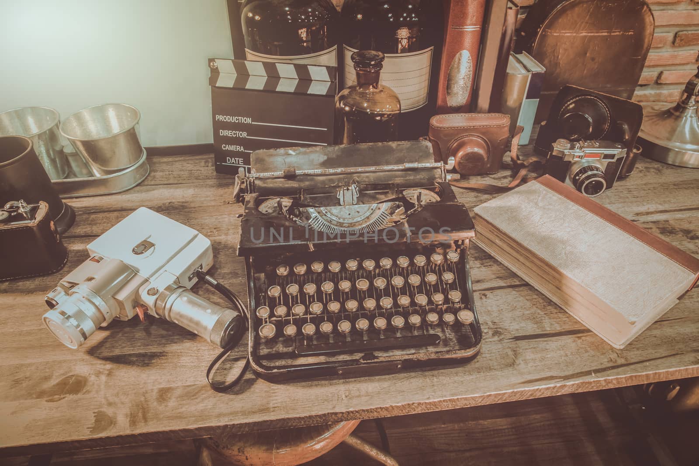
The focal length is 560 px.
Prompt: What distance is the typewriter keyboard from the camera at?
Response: The distance from the camera to the typewriter keyboard comes out to 66.3 centimeters.

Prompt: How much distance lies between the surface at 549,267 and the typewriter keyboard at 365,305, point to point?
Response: Between the surface at 549,267 and the typewriter keyboard at 365,305, the distance is 23.0 centimeters.

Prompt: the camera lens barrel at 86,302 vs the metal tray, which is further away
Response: Out of the camera lens barrel at 86,302 and the metal tray, the one further from the camera is the metal tray.

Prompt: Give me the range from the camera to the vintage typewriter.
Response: The distance from the camera to the vintage typewriter is 68.6 centimeters.

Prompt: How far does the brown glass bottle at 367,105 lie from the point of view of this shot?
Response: Seen from the camera, the brown glass bottle at 367,105 lies at a depth of 84.8 centimeters.

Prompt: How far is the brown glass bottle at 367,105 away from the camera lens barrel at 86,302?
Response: The actual distance between the brown glass bottle at 367,105 and the camera lens barrel at 86,302 is close to 47.5 centimeters.

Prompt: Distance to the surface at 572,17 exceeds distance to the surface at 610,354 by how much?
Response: Along the depth axis, the surface at 572,17 lies beyond the surface at 610,354 by 29.3 centimeters.

